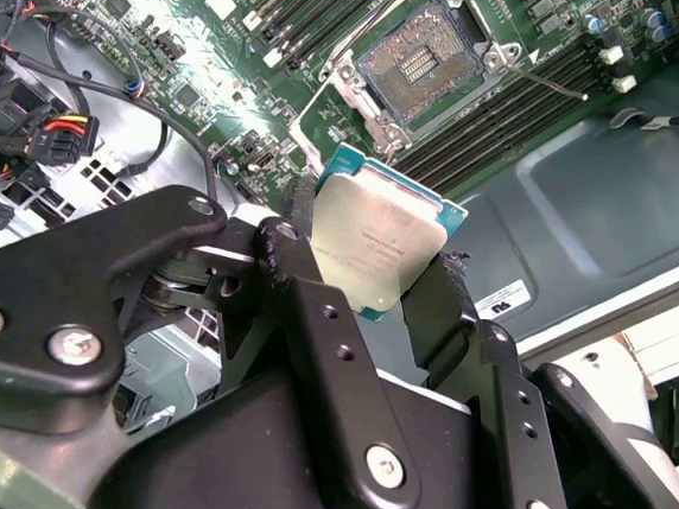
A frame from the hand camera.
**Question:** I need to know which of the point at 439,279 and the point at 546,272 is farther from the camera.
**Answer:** The point at 546,272.

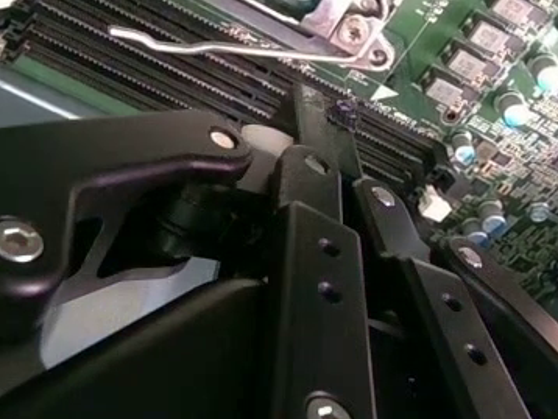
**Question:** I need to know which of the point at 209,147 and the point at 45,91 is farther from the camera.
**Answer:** The point at 45,91.

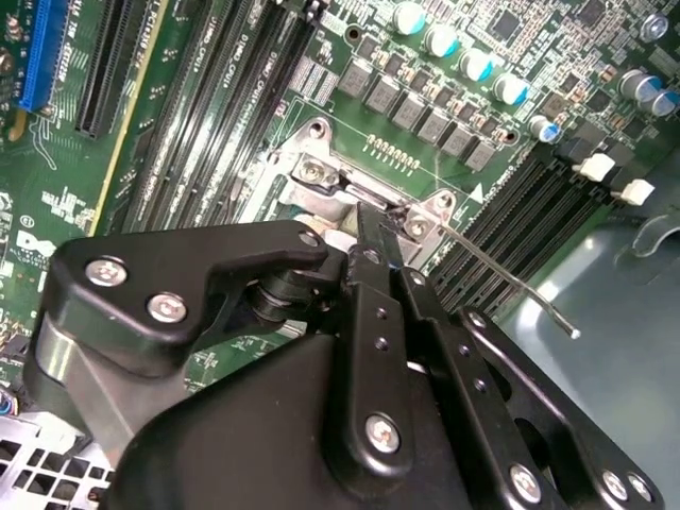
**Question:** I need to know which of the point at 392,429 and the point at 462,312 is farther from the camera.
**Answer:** The point at 462,312.

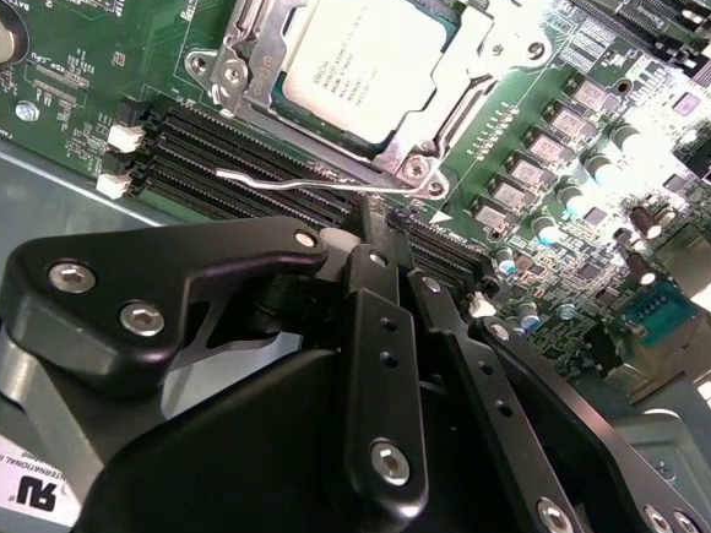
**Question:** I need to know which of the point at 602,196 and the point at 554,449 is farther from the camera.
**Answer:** The point at 602,196.

